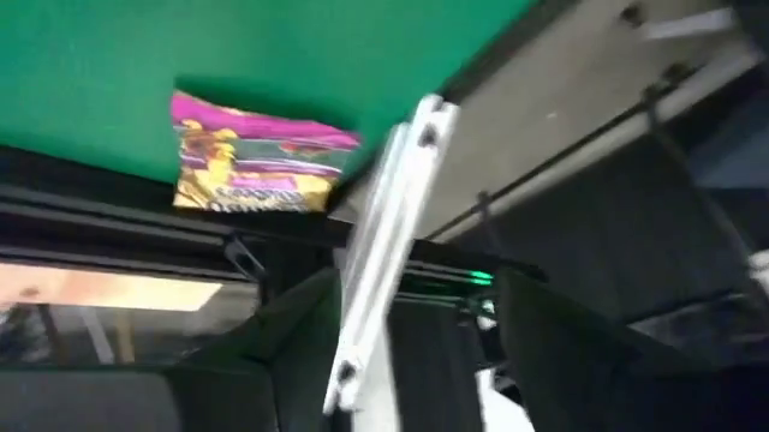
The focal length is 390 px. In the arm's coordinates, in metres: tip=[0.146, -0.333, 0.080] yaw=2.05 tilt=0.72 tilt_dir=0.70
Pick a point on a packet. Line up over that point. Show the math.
Packet: at (262, 161)
Where the gripper would land: (363, 53)
Offset right in the image ≈ -0.058 m
Offset up in the image ≈ -0.055 m
Image right, in the arm's axes = (cos(yaw), sin(yaw)) = (cos(2.05), sin(2.05)) = (-0.461, 0.887)
Image up, in the arm's axes = (-sin(yaw), cos(yaw)) = (-0.887, -0.461)
Move = offset right * image right + offset up * image up = -0.058 * (-0.461, 0.887) + (-0.055) * (-0.887, -0.461) = (0.076, -0.026) m
New position = tip + move = (0.146, -0.333) + (0.076, -0.026) = (0.222, -0.359) m
Length of the move = sqrt(0.076^2 + (-0.026)^2) = 0.080 m
Lined up before the move (within 0.02 m)? 0.080 >= 0.02, so no
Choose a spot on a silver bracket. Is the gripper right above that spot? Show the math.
Silver bracket: at (417, 143)
Where the gripper would land: (363, 53)
Offset right in the image ≈ 0.022 m
Offset up in the image ≈ -0.045 m
Image right, in the arm's axes = (cos(yaw), sin(yaw)) = (cos(2.05), sin(2.05)) = (-0.461, 0.887)
Image up, in the arm's axes = (-sin(yaw), cos(yaw)) = (-0.887, -0.461)
Move = offset right * image right + offset up * image up = 0.022 * (-0.461, 0.887) + (-0.045) * (-0.887, -0.461) = (0.030, 0.040) m
New position = tip + move = (0.146, -0.333) + (0.030, 0.040) = (0.176, -0.293) m
Length of the move = sqrt(0.030^2 + 0.040^2) = 0.050 m
Lined up (within 0.02 m)? 0.050 >= 0.02, so no
